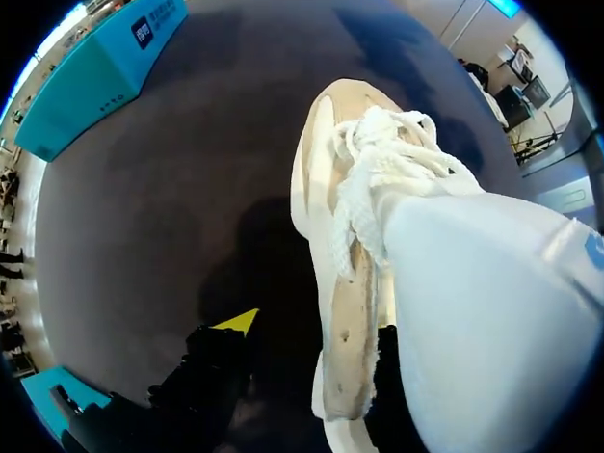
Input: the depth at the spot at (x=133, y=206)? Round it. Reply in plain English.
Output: In camera coordinates, the spot at (x=133, y=206) has a depth of 15 cm.
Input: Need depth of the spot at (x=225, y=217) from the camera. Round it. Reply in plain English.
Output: The camera is separated from the spot at (x=225, y=217) by 15 cm.
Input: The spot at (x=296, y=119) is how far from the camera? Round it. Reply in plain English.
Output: The spot at (x=296, y=119) lies at roughly 17 cm from the camera.
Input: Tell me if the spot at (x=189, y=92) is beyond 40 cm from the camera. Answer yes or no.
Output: No.
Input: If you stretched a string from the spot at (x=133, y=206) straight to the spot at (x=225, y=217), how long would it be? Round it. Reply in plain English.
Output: The distance of the spot at (x=133, y=206) from the spot at (x=225, y=217) is about 10 cm.
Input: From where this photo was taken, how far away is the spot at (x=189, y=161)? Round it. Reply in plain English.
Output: The distance from the camera to the spot at (x=189, y=161) is 16 cm.
